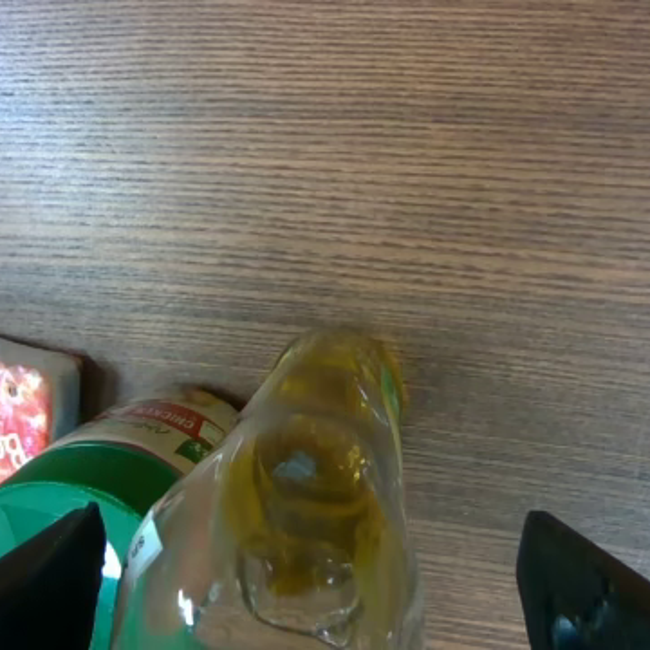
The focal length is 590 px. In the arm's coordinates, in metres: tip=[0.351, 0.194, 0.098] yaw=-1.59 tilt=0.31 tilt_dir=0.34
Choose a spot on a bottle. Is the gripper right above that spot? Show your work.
Bottle: pixel (273, 562)
Spot straight below the gripper: (308, 538)
Error right in the image ≈ -0.003 m
Error up in the image ≈ 0.005 m (measured in the arm's xy plane; from this camera angle, the point appears below the landing spot)
Image right, in the arm's axes = (cos(yaw), sin(yaw)) = (cos(-1.59), sin(-1.59)) = (-0.019, -1.000)
Image up, in the arm's axes = (-sin(yaw), cos(yaw)) = (1.000, -0.019)
Move = error right · image right + error up · image up = -0.003 · (-0.019, -1.000) + 0.005 · (1.000, -0.019) = (0.005, 0.003) m
New position = tip + move = (0.351, 0.194) + (0.005, 0.003) = (0.356, 0.197) m
Length of the move = √(0.005² + 0.003²) = 0.006 m
Lined up (within 0.02 m)? 0.006 < 0.02, so yes
